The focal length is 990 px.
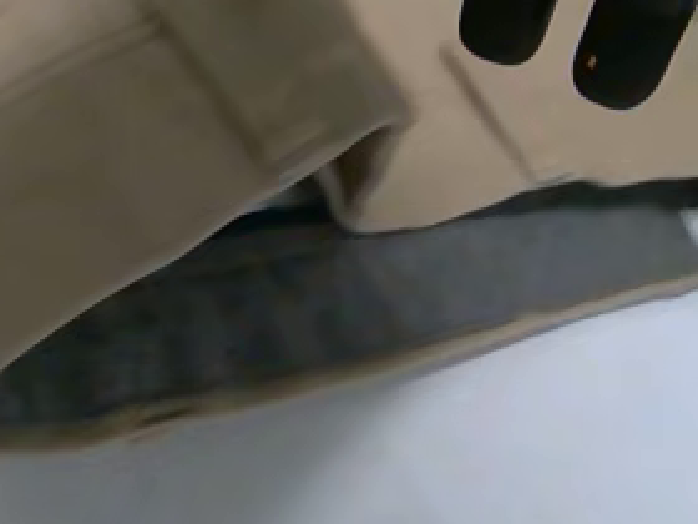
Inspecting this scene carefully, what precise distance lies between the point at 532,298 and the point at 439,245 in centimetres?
3.1

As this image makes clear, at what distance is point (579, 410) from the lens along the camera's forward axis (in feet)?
0.864

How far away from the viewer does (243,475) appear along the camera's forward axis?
0.198 meters

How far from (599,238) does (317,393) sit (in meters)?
0.122

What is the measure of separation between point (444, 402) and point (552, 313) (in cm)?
5.2

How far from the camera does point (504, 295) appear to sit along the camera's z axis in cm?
26.7

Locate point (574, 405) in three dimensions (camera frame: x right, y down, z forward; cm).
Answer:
(5.8, 3.7, 26.3)

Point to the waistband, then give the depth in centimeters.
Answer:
(439, 293), 25.3 centimeters

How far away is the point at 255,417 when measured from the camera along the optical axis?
8.14 inches

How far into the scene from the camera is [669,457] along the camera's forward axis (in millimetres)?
271

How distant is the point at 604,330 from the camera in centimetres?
28.7

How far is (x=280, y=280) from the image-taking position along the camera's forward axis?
22.7 centimetres

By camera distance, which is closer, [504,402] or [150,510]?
[150,510]

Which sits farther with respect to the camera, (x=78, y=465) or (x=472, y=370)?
(x=472, y=370)

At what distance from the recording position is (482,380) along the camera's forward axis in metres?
0.250

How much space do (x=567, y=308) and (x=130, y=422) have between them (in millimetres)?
138

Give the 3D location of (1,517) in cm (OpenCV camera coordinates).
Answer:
(-6.1, 4.5, 16.6)
